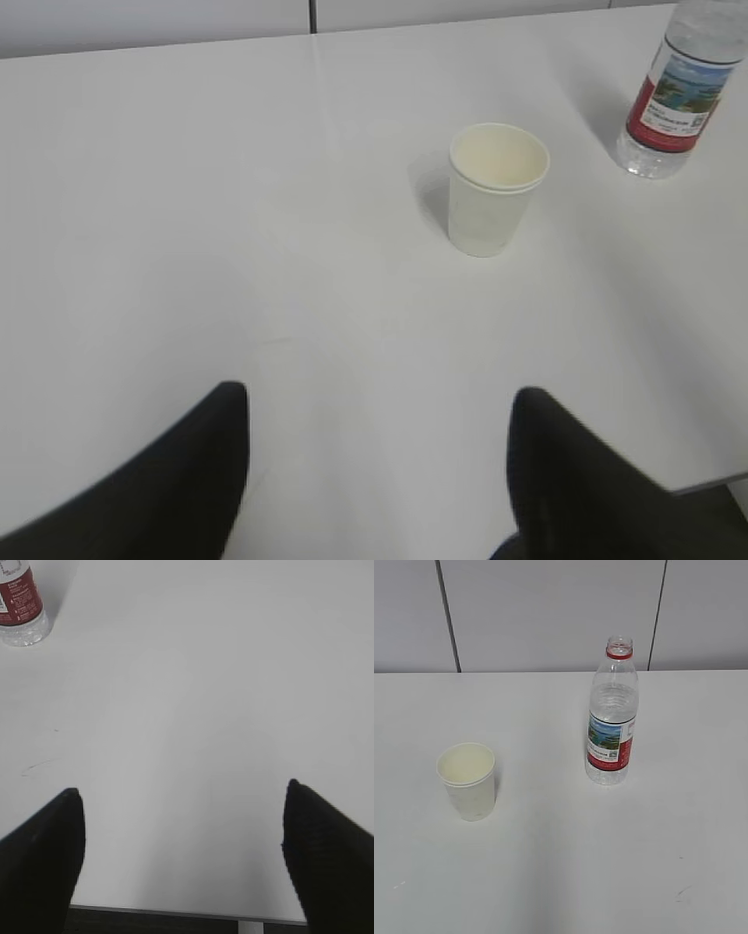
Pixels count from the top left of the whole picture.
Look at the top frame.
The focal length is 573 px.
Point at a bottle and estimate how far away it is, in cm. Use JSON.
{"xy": [679, 100], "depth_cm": 45.2}
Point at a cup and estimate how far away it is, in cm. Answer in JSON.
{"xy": [496, 188], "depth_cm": 38.7}
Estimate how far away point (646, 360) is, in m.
0.400
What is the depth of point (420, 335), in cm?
41.2
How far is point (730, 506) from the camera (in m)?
0.347
